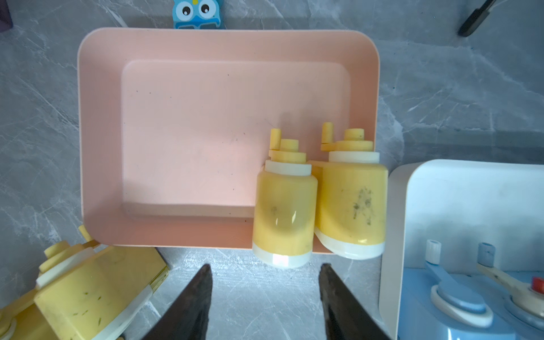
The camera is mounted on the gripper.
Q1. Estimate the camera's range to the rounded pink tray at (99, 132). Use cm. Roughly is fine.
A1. Roughly 19 cm

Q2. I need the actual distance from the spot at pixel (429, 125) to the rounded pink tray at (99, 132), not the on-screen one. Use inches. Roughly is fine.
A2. Roughly 14 in

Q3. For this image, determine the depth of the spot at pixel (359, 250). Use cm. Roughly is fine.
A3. Roughly 13 cm

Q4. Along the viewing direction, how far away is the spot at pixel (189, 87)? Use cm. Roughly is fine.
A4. Roughly 21 cm

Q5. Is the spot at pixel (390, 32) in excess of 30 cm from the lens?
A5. No

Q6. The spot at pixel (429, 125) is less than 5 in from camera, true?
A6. No

